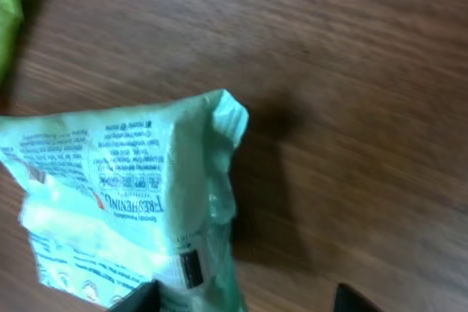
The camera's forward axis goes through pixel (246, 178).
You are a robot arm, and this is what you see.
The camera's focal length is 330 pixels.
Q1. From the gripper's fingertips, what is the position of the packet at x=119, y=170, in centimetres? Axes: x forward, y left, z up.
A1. (-1.5, 3.1, 3.7)

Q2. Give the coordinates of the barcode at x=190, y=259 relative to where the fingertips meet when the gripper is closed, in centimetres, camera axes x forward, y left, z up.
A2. (-1.1, 1.4, 1.4)

